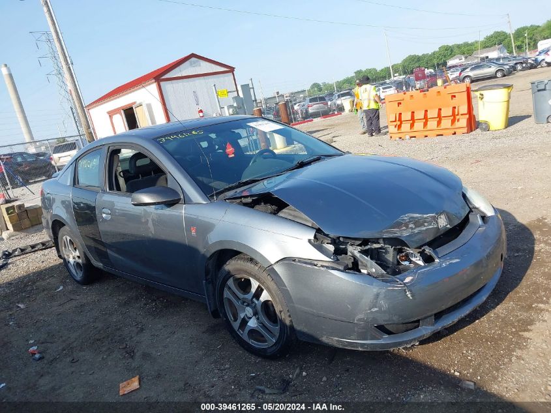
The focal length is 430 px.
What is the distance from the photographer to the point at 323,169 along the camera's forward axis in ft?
11.4

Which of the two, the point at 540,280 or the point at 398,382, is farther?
the point at 540,280

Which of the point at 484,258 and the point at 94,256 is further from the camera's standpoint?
the point at 94,256

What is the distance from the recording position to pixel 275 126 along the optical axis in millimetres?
4453

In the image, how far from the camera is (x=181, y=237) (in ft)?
11.0

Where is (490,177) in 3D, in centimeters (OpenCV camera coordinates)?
(320, -43, 645)

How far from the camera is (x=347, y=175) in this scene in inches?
129

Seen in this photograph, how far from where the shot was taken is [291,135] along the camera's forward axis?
4355 mm

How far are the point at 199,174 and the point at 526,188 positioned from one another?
441 cm

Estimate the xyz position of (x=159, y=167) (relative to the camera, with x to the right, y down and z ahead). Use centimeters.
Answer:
(-99, -33, 369)

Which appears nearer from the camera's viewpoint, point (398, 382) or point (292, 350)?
point (398, 382)

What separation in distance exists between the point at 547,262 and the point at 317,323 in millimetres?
2282

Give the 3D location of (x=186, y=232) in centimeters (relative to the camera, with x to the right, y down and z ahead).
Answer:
(-68, 20, 331)

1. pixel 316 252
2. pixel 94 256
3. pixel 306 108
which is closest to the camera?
pixel 316 252

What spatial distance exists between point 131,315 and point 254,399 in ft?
6.64

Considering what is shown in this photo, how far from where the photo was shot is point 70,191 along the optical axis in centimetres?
477

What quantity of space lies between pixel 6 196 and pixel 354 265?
1289cm

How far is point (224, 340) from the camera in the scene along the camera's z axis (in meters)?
3.44

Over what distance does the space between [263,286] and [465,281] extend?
1255mm

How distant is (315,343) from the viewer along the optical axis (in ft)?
8.96

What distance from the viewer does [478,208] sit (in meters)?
3.23

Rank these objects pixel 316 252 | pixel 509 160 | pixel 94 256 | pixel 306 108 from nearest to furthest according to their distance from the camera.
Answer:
pixel 316 252, pixel 94 256, pixel 509 160, pixel 306 108

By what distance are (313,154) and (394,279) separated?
6.07 ft
